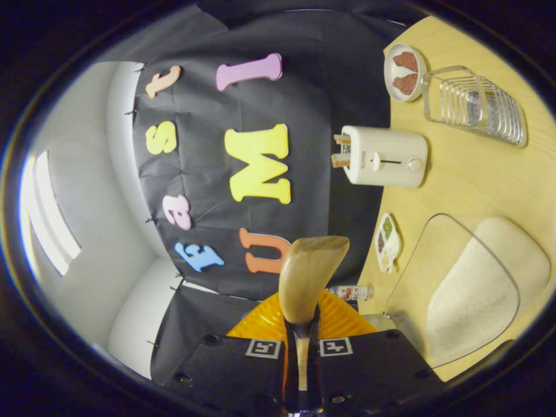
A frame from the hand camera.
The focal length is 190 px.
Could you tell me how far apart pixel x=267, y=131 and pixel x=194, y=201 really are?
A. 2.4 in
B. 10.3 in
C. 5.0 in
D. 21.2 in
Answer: D
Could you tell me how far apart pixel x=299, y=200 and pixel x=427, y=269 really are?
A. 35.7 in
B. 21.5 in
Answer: B
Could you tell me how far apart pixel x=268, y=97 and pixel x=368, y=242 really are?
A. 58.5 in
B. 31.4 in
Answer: B
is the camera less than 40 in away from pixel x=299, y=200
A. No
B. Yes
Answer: B
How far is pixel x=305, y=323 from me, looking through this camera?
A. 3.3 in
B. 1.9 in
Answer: A
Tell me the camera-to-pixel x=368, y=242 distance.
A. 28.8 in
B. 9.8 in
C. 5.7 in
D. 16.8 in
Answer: A
